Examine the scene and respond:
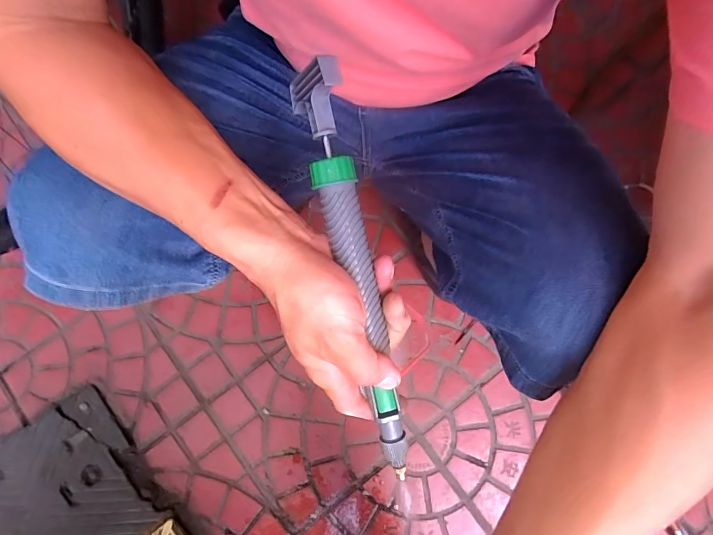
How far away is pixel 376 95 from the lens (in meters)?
0.420

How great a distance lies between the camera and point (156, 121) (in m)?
0.279

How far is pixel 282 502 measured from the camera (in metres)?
0.640

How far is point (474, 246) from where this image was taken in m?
0.340

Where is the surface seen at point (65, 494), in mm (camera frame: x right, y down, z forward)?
(-441, 344, 618)

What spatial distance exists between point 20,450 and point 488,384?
74.5cm

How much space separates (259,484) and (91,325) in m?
0.388

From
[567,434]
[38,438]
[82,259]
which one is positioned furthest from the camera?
[38,438]

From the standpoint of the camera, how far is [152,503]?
634mm

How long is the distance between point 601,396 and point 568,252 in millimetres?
96

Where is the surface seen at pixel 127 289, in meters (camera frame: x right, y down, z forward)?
(-0.192, 0.019, 0.343)

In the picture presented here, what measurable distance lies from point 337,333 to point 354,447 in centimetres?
48.0

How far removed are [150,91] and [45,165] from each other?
105 millimetres

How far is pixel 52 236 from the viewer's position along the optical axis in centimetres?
30.2

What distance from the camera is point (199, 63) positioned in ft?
1.282

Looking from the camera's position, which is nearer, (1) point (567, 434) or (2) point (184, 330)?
(1) point (567, 434)

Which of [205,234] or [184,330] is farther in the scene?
[184,330]

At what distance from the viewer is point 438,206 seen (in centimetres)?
39.2

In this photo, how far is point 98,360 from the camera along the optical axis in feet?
2.234

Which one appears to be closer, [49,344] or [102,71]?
[102,71]

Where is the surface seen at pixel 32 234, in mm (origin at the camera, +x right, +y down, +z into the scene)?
(-243, -25, 306)

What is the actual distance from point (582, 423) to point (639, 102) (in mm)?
737

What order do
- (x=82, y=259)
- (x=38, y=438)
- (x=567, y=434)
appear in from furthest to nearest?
(x=38, y=438) > (x=82, y=259) > (x=567, y=434)
